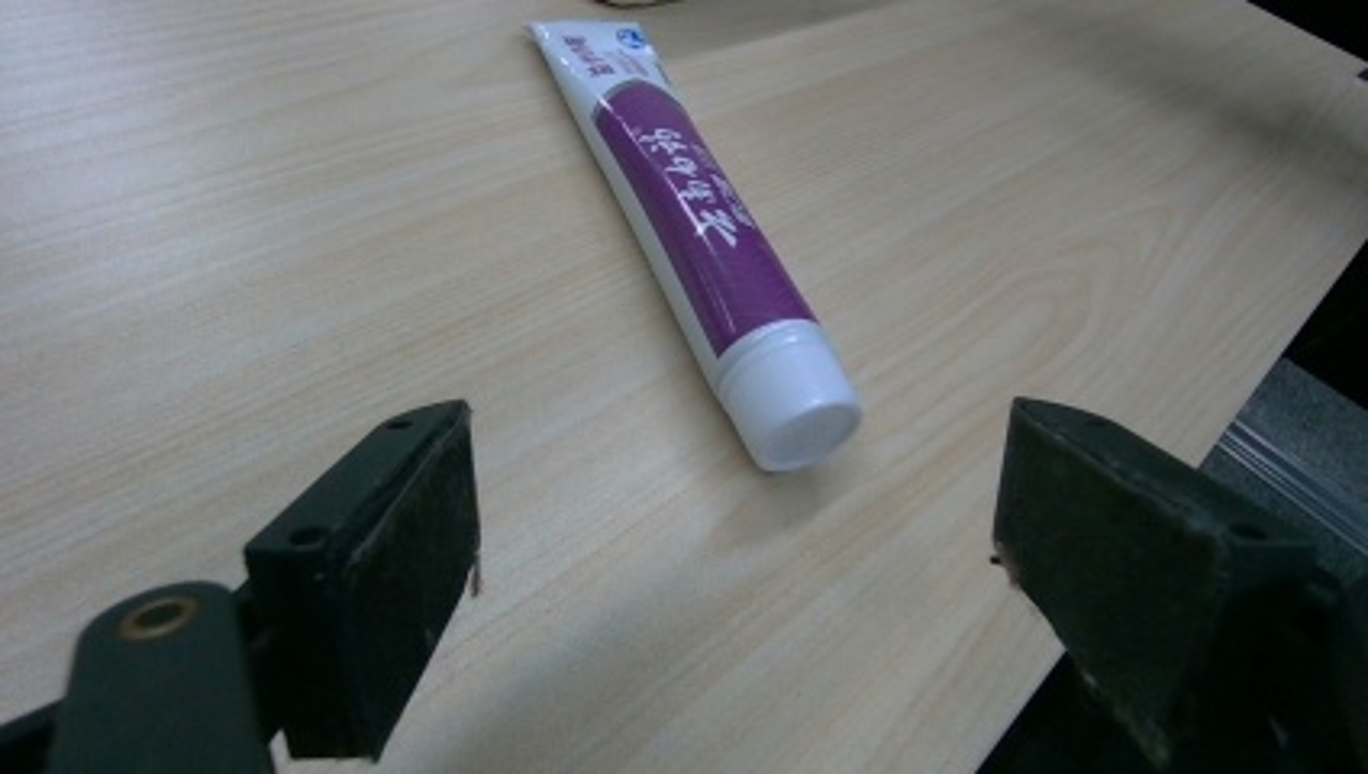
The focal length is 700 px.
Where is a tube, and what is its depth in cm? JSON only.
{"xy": [753, 330], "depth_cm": 15.8}
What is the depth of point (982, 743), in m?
0.14
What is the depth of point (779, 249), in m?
0.22
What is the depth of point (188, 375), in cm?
15.4
